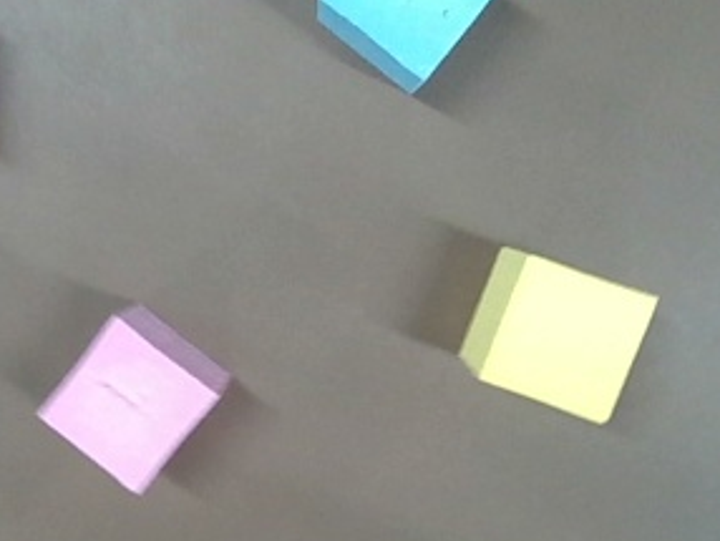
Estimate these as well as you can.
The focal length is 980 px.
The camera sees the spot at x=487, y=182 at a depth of 0.51 m.
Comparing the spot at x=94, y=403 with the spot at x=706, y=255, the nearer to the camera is the spot at x=94, y=403.
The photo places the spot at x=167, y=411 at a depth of 0.45 m.
